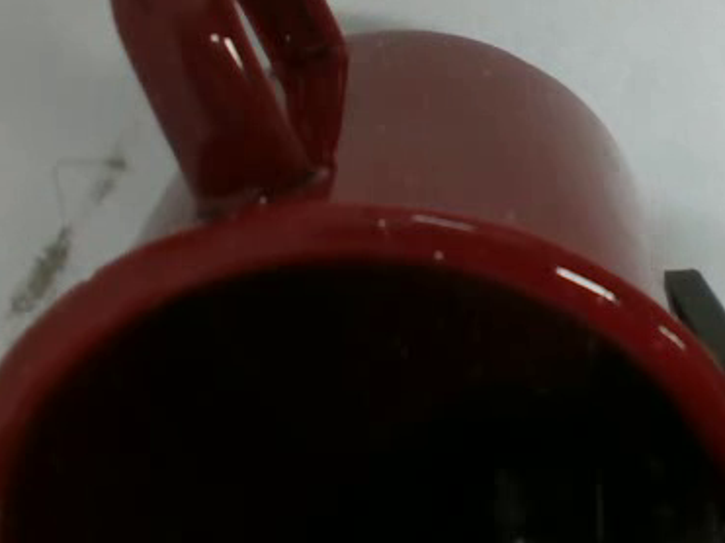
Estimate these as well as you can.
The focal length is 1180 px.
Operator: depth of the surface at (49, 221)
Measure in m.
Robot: 0.23
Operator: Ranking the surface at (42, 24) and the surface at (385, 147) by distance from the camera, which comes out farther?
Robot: surface at (42, 24)
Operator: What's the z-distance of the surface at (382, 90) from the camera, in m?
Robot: 0.16
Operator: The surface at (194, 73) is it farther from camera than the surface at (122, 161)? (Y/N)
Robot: N
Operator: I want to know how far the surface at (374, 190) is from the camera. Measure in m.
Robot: 0.12
